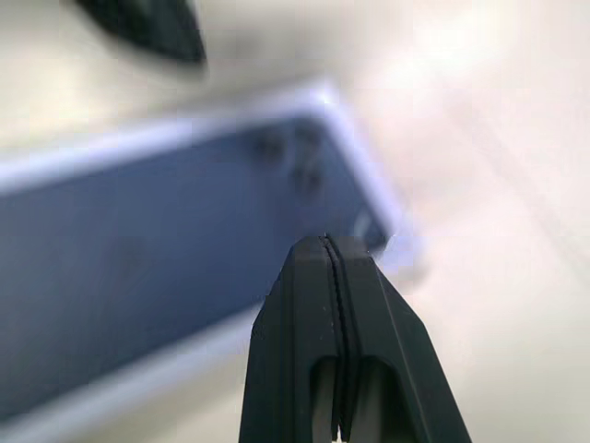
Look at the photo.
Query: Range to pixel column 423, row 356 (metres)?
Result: around 0.062 metres
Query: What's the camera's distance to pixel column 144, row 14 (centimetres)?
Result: around 11.8 centimetres
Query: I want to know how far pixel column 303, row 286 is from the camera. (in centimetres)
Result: around 7.0 centimetres
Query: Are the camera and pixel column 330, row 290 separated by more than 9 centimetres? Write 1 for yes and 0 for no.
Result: 0
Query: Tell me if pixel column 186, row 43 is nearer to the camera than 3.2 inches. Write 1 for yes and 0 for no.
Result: 0
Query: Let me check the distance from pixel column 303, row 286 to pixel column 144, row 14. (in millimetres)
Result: around 106 millimetres
